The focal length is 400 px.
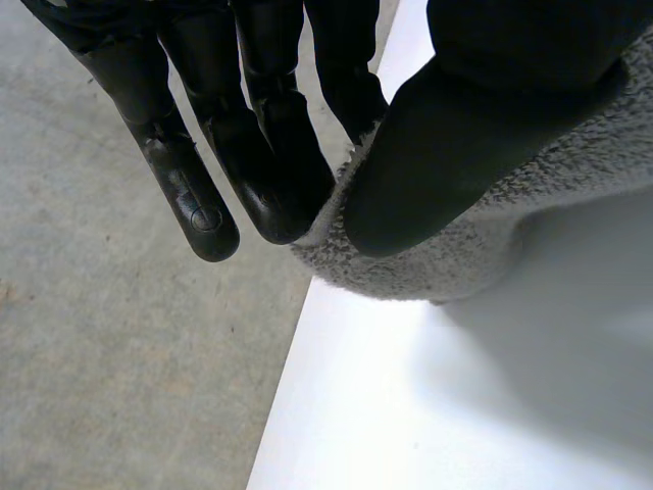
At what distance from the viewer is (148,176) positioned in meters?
0.61

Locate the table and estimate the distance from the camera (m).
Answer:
(458, 408), 0.283 m

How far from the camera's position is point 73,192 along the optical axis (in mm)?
574

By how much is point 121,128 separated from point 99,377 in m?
0.37

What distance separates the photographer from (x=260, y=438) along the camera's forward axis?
0.63 metres

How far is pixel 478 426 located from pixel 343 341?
0.24 m

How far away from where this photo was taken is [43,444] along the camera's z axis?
1.750 ft

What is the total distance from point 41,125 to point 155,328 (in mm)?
333

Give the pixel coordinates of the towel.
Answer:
(491, 235)

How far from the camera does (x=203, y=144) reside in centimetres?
64.9

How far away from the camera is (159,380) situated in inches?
23.31

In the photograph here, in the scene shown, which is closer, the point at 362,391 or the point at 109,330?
the point at 362,391

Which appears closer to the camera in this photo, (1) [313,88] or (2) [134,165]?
(2) [134,165]

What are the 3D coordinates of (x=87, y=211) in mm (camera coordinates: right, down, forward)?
(-349, -53, 578)

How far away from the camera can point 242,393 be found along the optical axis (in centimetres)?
63.3

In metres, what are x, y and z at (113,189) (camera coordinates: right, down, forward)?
(-0.318, -0.088, 0.594)

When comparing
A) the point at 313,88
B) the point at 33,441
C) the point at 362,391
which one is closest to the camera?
the point at 362,391

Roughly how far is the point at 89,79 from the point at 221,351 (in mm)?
460

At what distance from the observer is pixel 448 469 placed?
270 millimetres
